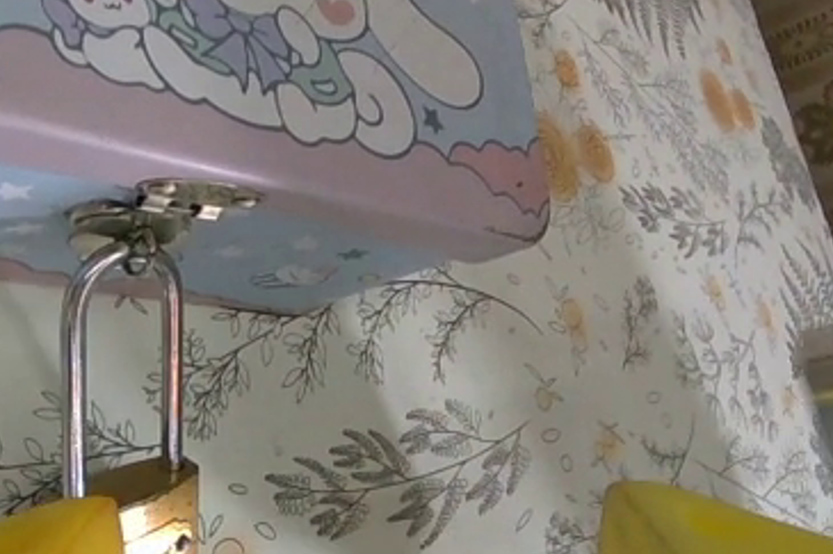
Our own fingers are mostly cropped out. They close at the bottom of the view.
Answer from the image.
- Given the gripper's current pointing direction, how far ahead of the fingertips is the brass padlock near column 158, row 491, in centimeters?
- 6 centimeters.
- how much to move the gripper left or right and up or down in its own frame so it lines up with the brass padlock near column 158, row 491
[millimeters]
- 37 millimeters to the left, 48 millimeters down.
